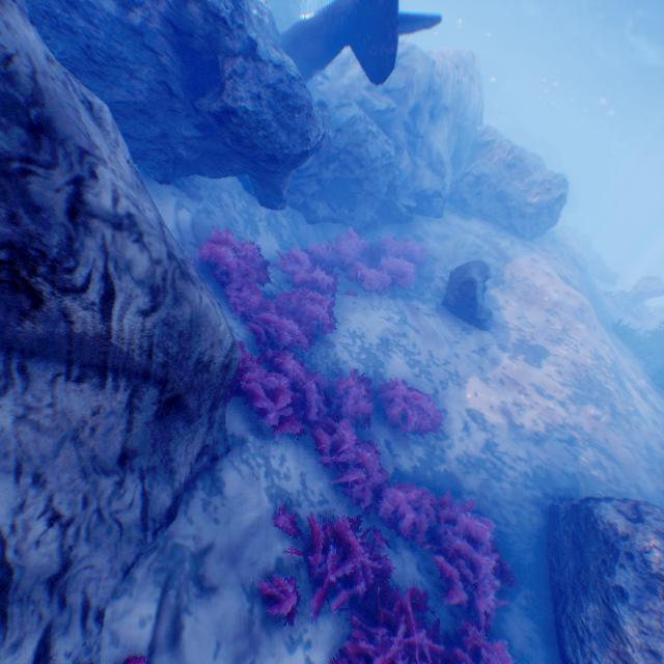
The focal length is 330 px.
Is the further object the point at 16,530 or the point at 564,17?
the point at 564,17

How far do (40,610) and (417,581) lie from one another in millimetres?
4912

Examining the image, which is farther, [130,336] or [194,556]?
[194,556]

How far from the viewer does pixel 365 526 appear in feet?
18.6

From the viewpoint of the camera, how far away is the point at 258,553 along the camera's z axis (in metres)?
4.21

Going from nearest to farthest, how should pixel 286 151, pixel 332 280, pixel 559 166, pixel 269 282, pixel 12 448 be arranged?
pixel 12 448 → pixel 286 151 → pixel 269 282 → pixel 332 280 → pixel 559 166

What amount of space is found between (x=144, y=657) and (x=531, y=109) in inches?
4076

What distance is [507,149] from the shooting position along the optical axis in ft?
50.8

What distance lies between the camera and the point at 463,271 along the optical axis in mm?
10180

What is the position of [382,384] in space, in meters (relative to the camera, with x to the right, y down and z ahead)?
(1.23, 1.28, 8.14)

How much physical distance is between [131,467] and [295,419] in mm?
3017

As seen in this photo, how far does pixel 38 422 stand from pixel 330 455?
16.2 ft

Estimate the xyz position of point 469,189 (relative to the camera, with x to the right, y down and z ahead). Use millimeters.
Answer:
(6179, -6412, 14922)

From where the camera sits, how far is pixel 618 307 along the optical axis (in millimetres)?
20734

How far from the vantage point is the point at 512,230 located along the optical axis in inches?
575

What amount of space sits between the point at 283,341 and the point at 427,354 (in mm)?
4451

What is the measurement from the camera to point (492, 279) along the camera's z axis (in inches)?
481

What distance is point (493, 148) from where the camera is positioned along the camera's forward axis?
15539 millimetres

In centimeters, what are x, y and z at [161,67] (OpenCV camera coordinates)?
(-307, -475, 598)

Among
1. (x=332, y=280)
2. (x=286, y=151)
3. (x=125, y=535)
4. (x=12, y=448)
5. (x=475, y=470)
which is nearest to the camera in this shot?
(x=12, y=448)

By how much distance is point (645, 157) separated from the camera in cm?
4881

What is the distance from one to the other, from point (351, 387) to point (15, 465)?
6.07m

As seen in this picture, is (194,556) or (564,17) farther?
(564,17)
